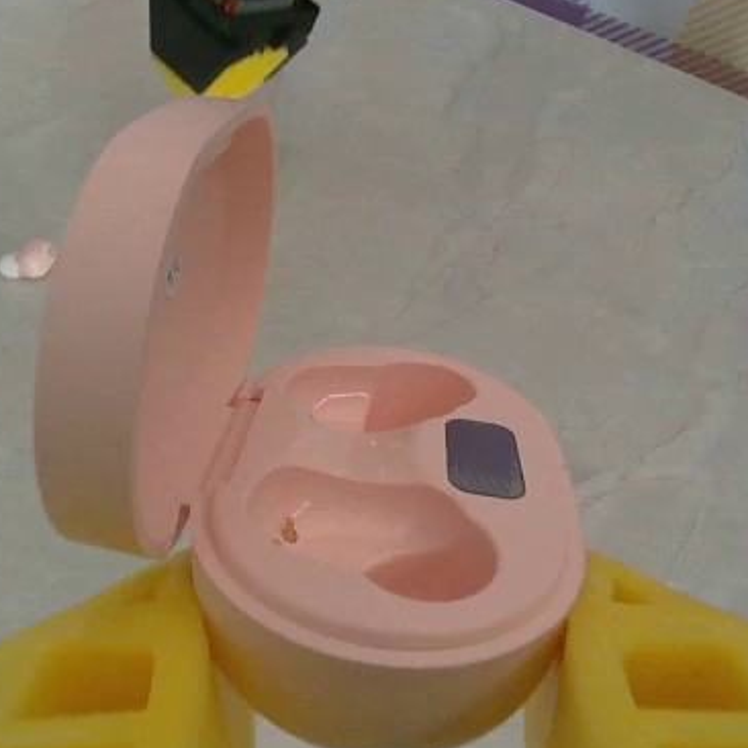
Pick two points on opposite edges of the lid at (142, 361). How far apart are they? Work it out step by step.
Physical span ≈ 4.2 cm
Edges: (102, 544), (201, 99)
Span in pixels = √((201 - 102)² + (544 - 99)²) = 456 px
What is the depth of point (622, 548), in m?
0.335
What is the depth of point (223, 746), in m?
0.070
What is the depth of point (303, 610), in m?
0.065
